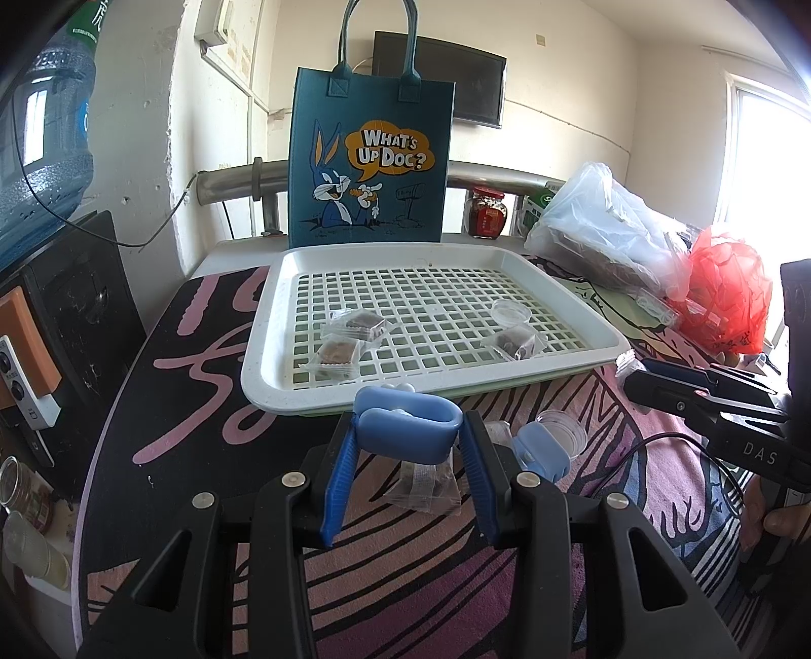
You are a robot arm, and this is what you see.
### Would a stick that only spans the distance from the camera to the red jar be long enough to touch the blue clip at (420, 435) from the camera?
Yes

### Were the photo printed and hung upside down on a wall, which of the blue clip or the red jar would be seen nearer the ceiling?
The blue clip

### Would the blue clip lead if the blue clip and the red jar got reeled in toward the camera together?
Yes

